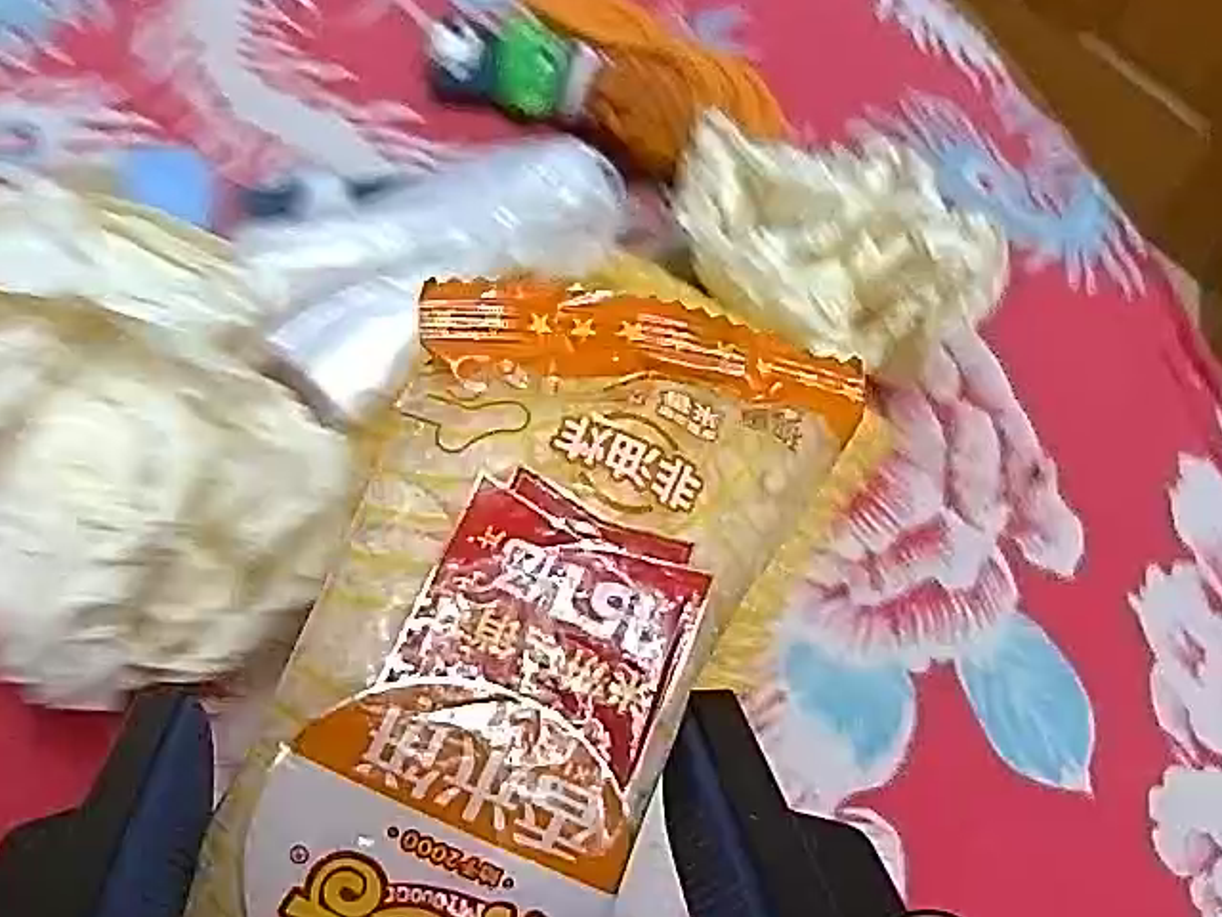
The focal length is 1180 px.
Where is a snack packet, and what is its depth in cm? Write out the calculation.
Pixel: (585, 480)
Opposite edges: (298, 645), (651, 784)
Span in the image = √((651 - 298)² + (784 - 645)²) = 379 px
True span ≈ 3.6 cm
Depth = focal length · true span / span in the image = 1180 · 3.6 / 379 = 11.2 cm
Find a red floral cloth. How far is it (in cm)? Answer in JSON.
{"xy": [1137, 696], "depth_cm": 21.3}
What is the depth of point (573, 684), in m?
0.109
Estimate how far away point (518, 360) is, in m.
0.128
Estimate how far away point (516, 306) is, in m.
0.132
